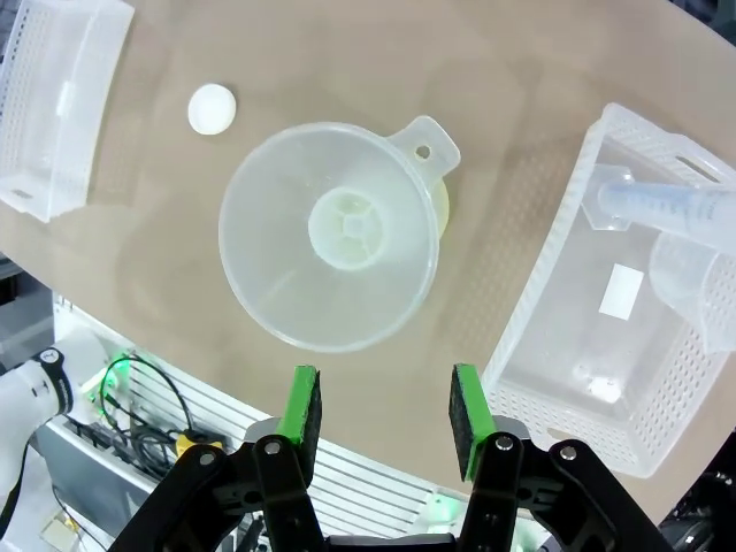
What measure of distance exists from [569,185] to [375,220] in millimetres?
208

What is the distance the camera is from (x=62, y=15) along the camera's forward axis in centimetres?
39.1

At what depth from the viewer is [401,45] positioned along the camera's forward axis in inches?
13.45

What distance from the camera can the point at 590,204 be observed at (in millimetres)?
342

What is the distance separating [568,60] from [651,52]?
0.308 feet

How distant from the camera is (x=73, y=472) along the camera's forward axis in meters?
0.78

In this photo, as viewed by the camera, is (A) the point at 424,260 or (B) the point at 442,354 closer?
(A) the point at 424,260

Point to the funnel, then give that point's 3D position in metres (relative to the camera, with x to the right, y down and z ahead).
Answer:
[335,236], at (-0.019, -0.026, 0.227)

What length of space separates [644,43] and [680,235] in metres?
0.24

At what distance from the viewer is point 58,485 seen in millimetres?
842

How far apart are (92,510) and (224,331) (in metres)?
0.88

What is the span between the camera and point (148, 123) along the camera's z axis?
410 millimetres

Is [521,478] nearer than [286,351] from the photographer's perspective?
Yes

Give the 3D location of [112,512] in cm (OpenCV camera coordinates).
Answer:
(-64.8, 57.2, 78.7)

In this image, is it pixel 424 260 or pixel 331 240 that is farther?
pixel 331 240

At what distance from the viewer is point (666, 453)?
310 millimetres

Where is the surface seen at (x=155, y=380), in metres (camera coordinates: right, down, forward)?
(-0.397, 0.177, 0.686)

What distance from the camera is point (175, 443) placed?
2.202ft
